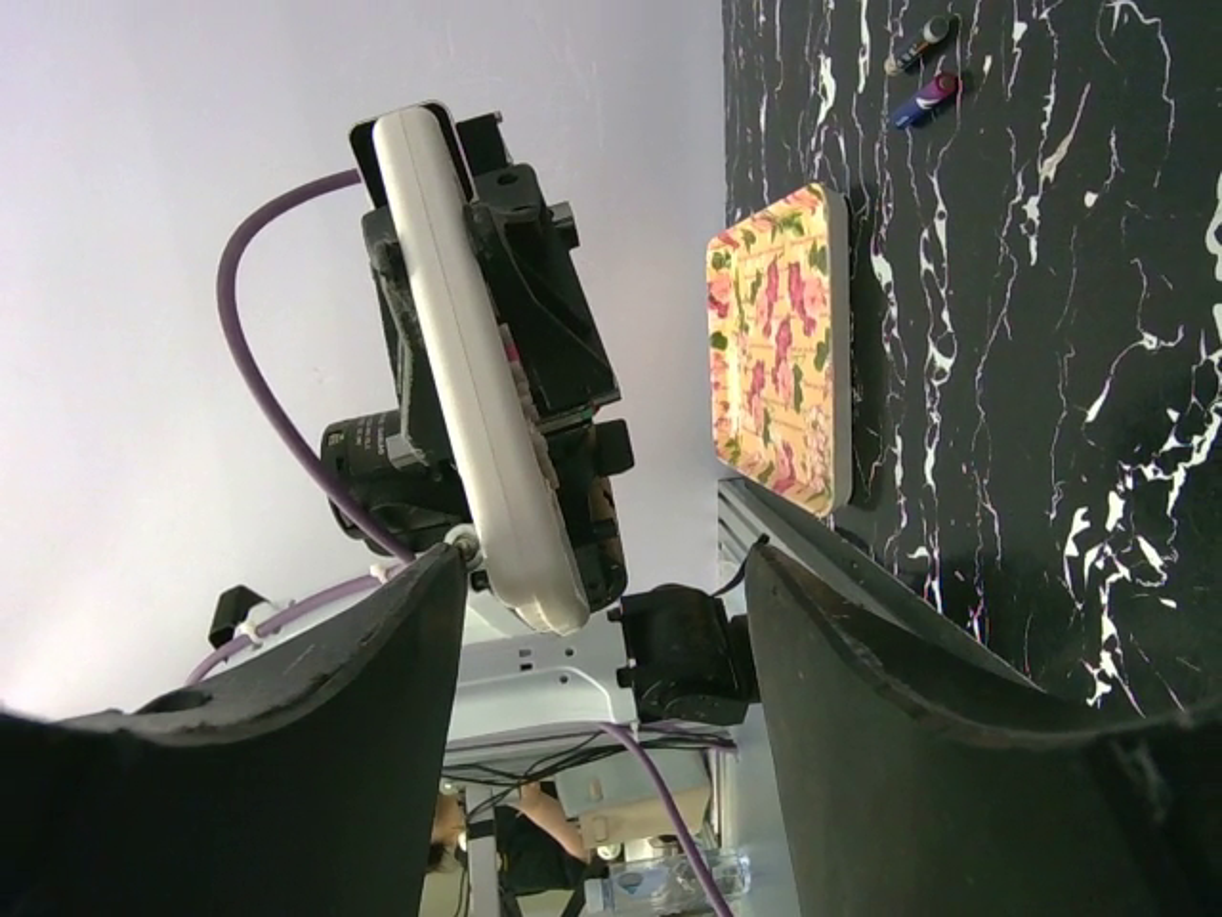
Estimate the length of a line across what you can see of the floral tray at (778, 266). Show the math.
Real size: about 21.5 cm
Edge pixels: (776, 204), (781, 494)
Size in pixels = sqrt((781 - 776)^2 + (494 - 204)^2) = 290 px
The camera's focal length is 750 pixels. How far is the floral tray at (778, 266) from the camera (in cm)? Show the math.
Distance = focal length * real size / size in pixels = 750 * 21.5 / 290 = 55.6 cm
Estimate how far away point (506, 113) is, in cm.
70.2
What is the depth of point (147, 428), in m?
0.742
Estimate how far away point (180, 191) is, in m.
0.689
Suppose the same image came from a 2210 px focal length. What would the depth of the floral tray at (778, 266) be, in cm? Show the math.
Distance = focal length * real size / size in pixels = 2210 * 21.5 / 290 = 163.8 cm
